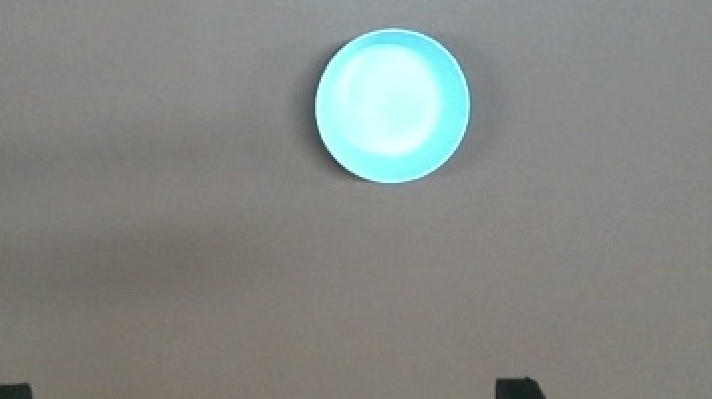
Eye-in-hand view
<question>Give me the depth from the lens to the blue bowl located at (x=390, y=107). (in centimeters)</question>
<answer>64.5 cm</answer>
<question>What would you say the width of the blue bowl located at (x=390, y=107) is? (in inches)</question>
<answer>4.8 in</answer>
